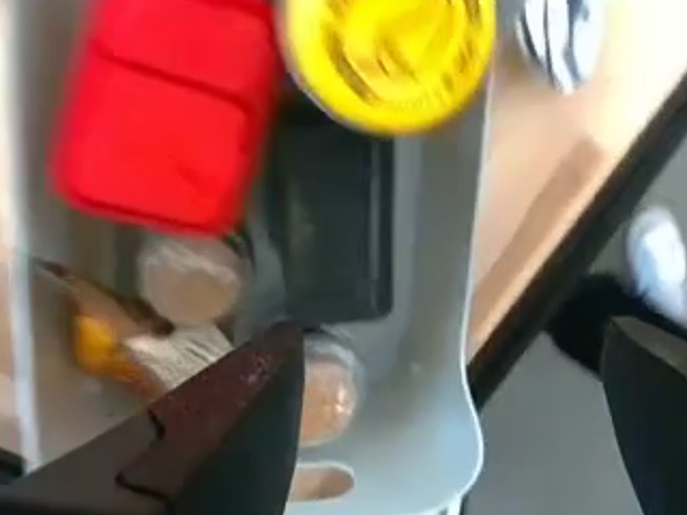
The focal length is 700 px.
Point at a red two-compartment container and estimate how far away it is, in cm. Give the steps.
Position in the image: (177, 71)
Edges: (71, 72), (268, 123)
Span in pixels = √((268 − 71)² + (123 − 72)²) = 203 px
True span ≈ 5.0 cm
Distance = focal length × true span / span in pixels = 700 × 5.0 / 203 = 17.2 cm
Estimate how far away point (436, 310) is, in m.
0.285
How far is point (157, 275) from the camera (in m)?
0.211
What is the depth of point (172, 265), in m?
0.211
